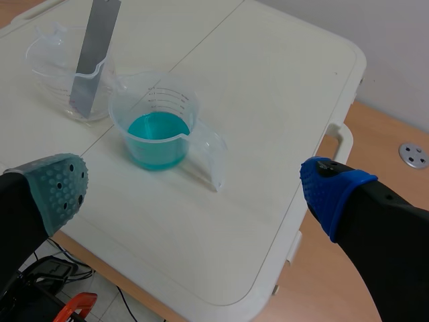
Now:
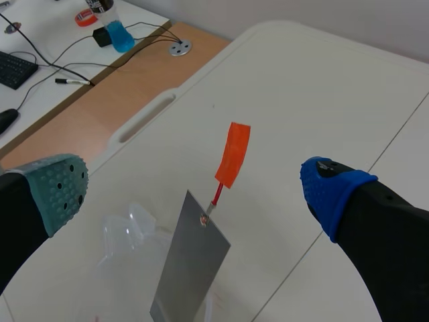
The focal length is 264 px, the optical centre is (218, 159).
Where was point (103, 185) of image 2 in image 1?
[12, 46]
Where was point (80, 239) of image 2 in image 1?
out of view
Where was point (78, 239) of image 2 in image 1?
out of view
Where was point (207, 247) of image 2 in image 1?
[108, 16]
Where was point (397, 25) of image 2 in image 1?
out of view
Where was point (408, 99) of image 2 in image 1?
[228, 9]
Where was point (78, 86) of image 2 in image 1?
out of view
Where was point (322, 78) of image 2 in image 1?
out of view
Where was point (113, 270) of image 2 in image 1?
[32, 92]
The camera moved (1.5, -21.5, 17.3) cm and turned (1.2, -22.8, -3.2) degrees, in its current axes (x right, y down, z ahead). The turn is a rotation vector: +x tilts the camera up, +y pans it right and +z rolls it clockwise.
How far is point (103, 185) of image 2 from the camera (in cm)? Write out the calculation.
Same point in image 1: (12, 46)
Lens distortion: small
With the camera's turn undone = (12, 46) rotated by (-1.2, 22.8, 3.2) degrees = (152, 65)
Disparity in y = 65 − 185 = -120 px
Pixels from centre = 65 − 159 = -94 px
Depth = (focal length × move down − pixels from centre × move ahead) ÷ disparity = (264 × (-21.5) − (-94) × 17.3) ÷ (-120) = (-5676 − (-1626.2)) ÷ (-120) = -4049.8 ÷ (-120) = 33.7 cm
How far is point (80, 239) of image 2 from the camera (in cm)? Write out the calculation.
Same point in image 1: out of view, so can't triangulate
Estimated depth ≈ 30.1 cm
